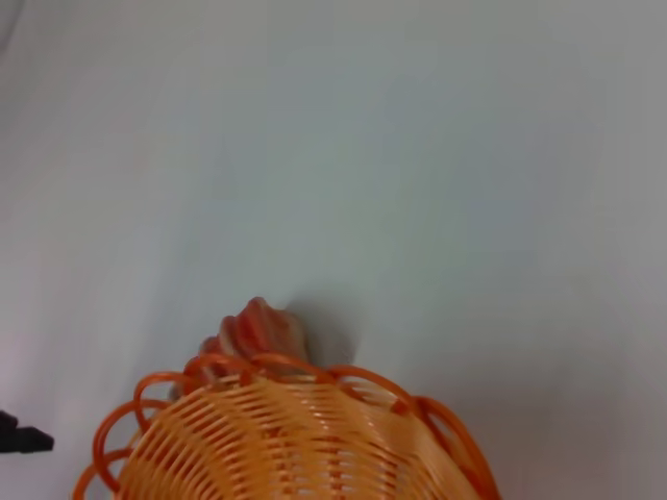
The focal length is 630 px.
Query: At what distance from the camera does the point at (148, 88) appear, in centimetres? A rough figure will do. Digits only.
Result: 50
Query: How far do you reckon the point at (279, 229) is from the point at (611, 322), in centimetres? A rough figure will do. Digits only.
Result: 19
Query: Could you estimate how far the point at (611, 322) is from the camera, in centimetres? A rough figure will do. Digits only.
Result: 24
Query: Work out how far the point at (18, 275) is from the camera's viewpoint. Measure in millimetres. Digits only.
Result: 542
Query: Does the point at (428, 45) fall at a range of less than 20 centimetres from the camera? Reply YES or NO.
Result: NO
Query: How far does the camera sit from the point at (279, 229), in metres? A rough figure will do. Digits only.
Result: 0.37
